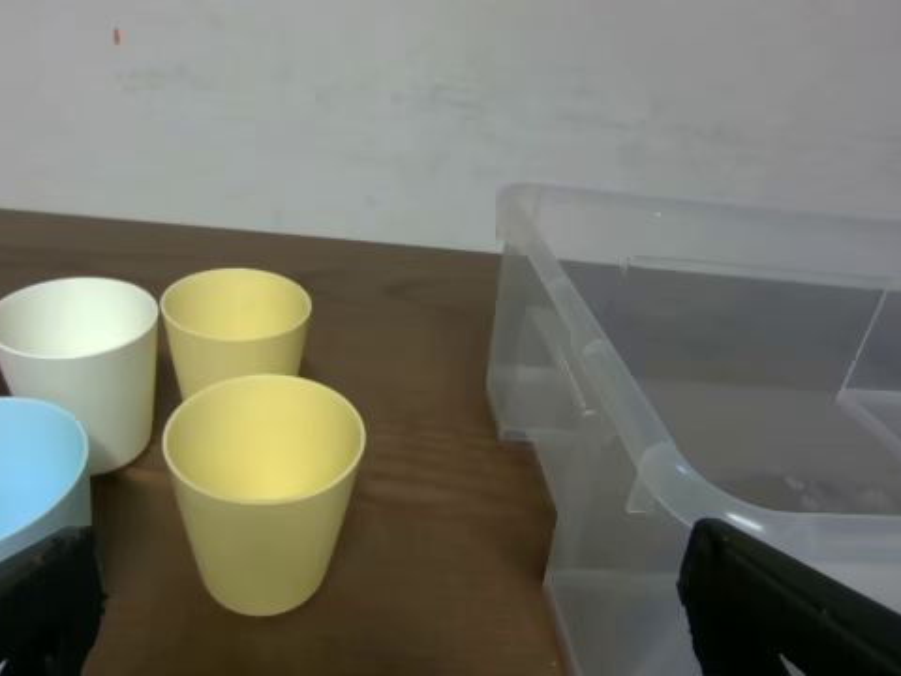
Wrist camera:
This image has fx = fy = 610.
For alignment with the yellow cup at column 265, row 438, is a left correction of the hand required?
yes

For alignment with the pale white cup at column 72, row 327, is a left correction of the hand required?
yes

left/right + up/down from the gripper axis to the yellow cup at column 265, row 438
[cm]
5.1 centimetres to the left and 8.8 centimetres down

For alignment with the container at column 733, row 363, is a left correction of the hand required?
no

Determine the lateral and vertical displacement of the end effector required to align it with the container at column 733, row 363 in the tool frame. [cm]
26.0 centimetres to the right and 14.0 centimetres down

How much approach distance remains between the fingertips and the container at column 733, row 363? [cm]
32.2 centimetres

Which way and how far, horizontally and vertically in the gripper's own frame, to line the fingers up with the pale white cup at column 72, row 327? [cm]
16.4 centimetres to the left and 6.5 centimetres down

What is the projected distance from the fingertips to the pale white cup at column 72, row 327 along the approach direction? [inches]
8.8 inches

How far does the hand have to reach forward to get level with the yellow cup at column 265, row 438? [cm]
15.5 centimetres

